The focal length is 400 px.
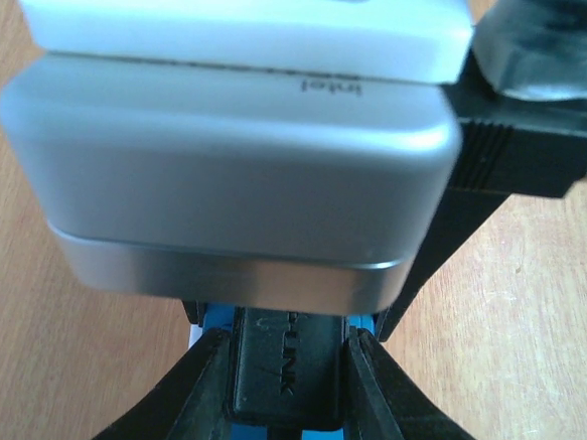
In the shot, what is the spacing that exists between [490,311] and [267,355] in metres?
0.18

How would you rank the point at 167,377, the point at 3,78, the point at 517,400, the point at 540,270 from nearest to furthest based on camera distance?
the point at 167,377 → the point at 517,400 → the point at 540,270 → the point at 3,78

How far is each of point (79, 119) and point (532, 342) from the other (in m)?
0.24

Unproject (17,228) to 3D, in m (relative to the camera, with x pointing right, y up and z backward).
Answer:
(-0.184, -0.005, -0.257)

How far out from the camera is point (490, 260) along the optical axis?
229mm

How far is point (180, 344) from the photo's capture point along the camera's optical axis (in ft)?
0.73

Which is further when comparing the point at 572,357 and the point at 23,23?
the point at 23,23

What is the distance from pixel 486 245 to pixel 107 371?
230mm

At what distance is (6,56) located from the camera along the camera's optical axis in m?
0.31

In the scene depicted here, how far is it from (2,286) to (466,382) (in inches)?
10.99

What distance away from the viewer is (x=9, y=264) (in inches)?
9.77

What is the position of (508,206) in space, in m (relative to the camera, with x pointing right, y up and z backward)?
(0.130, 0.008, -0.240)

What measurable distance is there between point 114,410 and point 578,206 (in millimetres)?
291

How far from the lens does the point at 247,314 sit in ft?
0.29

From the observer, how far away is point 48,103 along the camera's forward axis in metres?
0.04

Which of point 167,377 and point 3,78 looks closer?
point 167,377

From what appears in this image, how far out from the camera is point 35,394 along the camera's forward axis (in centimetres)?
22.0

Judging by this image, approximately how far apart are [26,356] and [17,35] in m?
0.26

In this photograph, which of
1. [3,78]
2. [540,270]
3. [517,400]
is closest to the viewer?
[517,400]

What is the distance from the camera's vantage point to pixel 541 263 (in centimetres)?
22.7

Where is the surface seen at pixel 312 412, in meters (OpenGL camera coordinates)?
(0.004, -0.039, -0.081)

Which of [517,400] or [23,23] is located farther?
[23,23]

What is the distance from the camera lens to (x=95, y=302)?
236 millimetres
